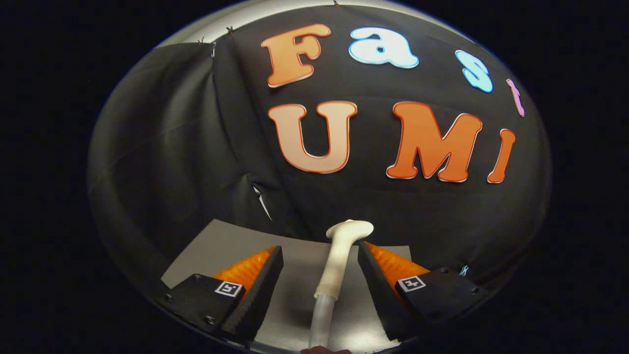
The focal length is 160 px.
Prompt: how much further is the cloth at x=261, y=200 than the small square marker at x=229, y=288 from the cam
A rough figure will do.
Response: 90 cm

Prompt: how much further is point x=327, y=222 than point x=407, y=104 from the cam
A rough figure will do.
Response: 46 cm

Prompt: how much further is point x=321, y=136 than point x=353, y=260 from the cam
A rough figure will do.
Response: 30 cm

Prompt: how much further is point x=238, y=149 than point x=190, y=217 from the cam
A rough figure will do.
Response: 23 cm

Prompt: Hey, which is nearer the camera, the flat grey tabletop at x=295, y=275 or point x=309, y=70?
Response: the flat grey tabletop at x=295, y=275

Prompt: Measure point x=321, y=136 to the small square marker at x=229, y=288, straight line. A rough figure will do.
Response: 59 cm

